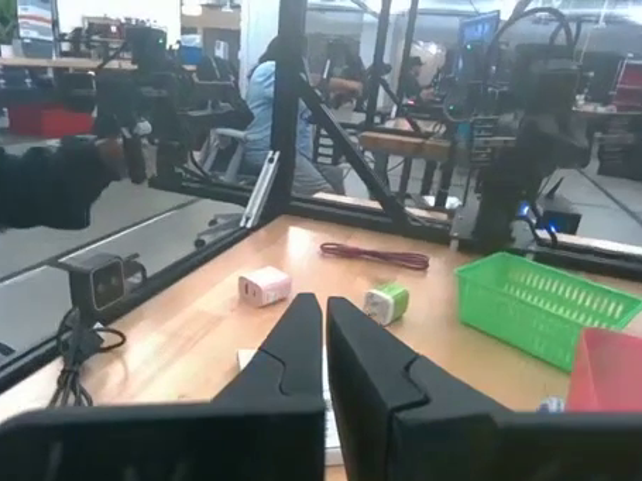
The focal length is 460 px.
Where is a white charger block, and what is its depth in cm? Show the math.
Location: (265, 284)
Endpoints: (239, 295), (290, 278)
Size in pixels = √((290 − 239)² + (295 − 278)²) = 54 px
Real size ≈ 5.9 cm
Depth = focal length × real size ÷ size in pixels = 460 × 5.9 ÷ 54 = 50.3 cm
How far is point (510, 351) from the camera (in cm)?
44.9
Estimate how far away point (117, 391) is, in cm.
35.1
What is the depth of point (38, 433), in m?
0.034
